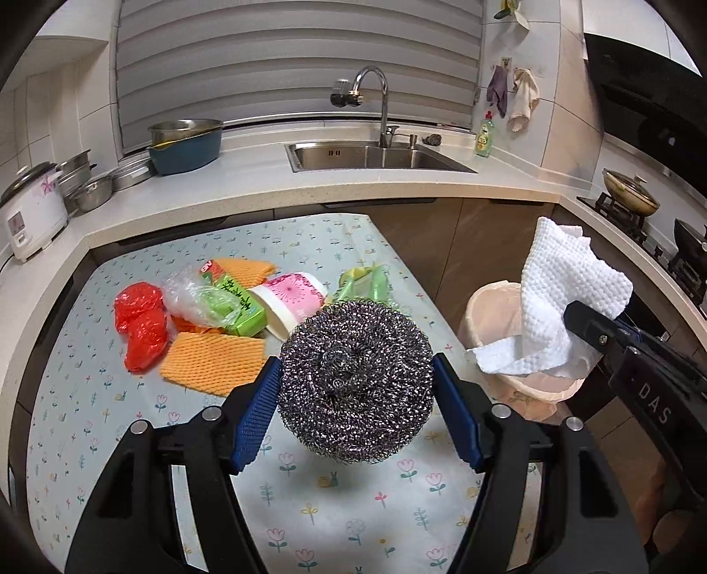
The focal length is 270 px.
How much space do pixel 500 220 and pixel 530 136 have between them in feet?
1.61

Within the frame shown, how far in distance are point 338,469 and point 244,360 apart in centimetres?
14.6

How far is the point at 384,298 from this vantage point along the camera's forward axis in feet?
0.84

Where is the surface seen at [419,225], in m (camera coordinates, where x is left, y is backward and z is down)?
(-0.175, -0.709, -0.164)

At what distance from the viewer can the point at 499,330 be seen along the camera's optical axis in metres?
0.51

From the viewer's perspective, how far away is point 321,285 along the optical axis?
0.35 meters

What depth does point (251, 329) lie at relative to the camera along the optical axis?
0.934 ft

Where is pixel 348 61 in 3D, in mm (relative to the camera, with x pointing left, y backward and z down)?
(24, -829, -917)

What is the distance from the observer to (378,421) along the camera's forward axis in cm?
9.3

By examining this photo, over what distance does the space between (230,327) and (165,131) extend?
750 millimetres

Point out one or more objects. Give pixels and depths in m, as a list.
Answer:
- steel scourer (355, 379): 0.099 m
- flowery desk (309, 508): 0.174 m

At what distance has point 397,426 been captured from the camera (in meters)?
0.09

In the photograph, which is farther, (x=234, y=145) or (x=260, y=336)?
(x=234, y=145)

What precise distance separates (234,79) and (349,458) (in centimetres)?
118.5

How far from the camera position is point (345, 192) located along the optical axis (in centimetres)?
57.5

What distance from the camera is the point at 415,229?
2.349 ft

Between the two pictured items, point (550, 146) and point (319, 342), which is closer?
point (319, 342)

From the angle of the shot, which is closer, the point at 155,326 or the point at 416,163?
the point at 155,326
